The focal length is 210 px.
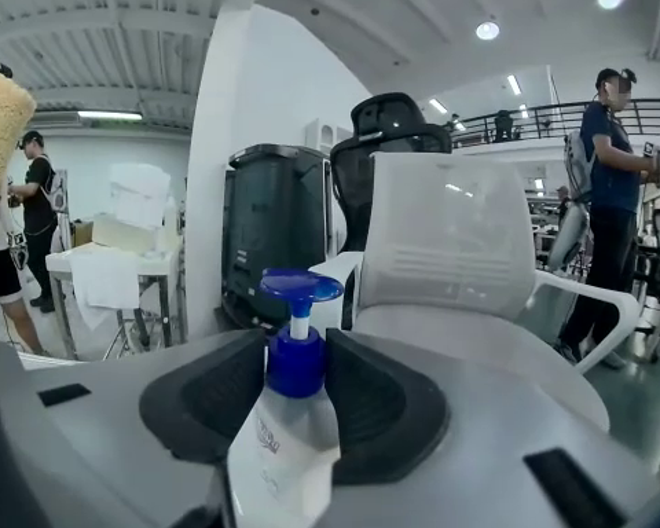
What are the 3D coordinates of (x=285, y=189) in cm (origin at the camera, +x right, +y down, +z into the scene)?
(-21.3, -36.5, 95.6)

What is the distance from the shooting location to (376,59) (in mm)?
4256

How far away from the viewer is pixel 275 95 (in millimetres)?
1845

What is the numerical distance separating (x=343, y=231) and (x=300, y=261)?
0.370 m

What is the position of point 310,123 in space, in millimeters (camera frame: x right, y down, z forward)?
(-199, -1734, 2217)

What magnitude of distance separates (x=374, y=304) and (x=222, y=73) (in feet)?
5.326

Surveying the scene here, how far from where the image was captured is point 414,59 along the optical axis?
4.149 metres

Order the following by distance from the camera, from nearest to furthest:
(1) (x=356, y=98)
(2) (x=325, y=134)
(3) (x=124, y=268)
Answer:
(3) (x=124, y=268)
(2) (x=325, y=134)
(1) (x=356, y=98)

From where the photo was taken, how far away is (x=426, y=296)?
561mm

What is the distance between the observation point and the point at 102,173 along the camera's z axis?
7.170 ft

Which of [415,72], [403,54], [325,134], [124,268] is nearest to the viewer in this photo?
[124,268]

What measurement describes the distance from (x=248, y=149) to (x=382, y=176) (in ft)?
2.460

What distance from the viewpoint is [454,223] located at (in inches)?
21.07

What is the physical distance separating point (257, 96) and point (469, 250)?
7.859 feet

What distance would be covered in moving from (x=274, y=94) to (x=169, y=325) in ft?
8.098

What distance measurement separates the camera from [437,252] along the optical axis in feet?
1.764

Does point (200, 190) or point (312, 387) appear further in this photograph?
point (200, 190)

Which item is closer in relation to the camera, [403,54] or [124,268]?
[124,268]

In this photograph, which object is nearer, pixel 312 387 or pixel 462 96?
pixel 312 387

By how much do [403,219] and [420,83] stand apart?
670.1 centimetres

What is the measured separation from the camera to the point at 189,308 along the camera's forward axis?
1200 millimetres

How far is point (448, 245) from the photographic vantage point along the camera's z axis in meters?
0.535

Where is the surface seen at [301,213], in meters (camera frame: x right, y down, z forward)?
(-0.140, -0.254, 1.031)
